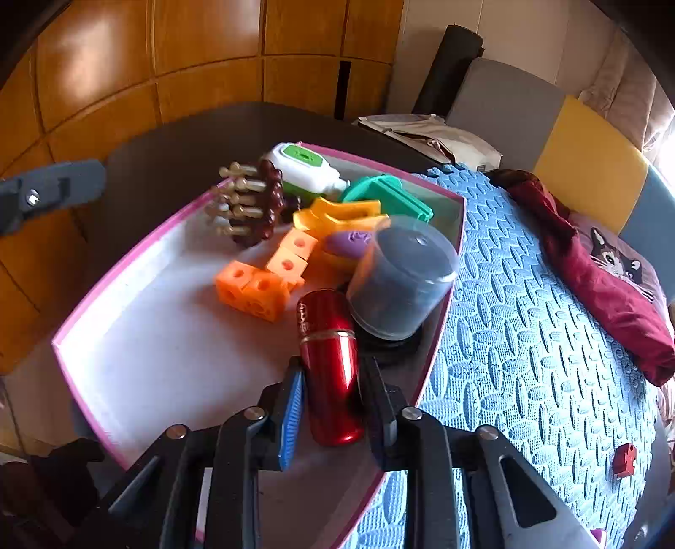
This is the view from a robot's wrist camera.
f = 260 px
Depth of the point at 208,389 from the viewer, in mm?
121 mm.
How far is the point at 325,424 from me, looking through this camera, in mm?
98 mm.
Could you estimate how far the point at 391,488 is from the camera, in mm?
101 mm.
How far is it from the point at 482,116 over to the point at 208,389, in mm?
1049 mm.
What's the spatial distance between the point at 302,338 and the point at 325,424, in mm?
40 mm.
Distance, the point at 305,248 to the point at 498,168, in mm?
718 mm.
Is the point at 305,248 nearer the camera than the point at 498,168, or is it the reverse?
The point at 305,248.
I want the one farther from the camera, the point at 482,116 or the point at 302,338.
The point at 482,116.
